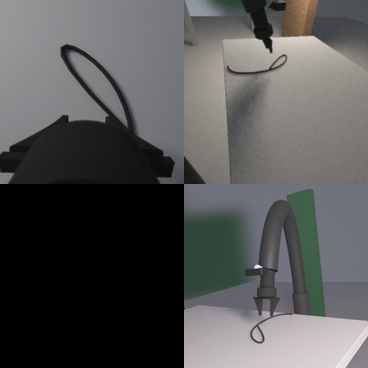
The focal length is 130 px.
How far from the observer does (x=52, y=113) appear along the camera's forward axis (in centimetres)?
19.3

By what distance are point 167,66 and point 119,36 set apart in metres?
0.086

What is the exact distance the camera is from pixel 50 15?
20.2cm

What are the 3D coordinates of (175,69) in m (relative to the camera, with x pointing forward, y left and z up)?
(0.204, -0.125, 0.034)

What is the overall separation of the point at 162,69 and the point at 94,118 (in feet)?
0.411

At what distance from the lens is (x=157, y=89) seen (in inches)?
7.90

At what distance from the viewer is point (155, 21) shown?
0.679ft

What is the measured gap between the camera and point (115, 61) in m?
0.201

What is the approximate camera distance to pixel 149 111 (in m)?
0.198

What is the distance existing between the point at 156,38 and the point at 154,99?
0.305ft

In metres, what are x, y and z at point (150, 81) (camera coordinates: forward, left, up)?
(0.201, -0.087, 0.016)

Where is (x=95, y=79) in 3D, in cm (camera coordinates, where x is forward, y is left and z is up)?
(19.8, -0.4, 1.8)

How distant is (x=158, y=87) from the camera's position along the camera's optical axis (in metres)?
0.201

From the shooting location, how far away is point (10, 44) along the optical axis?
7.76 inches

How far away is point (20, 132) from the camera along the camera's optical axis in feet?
0.622
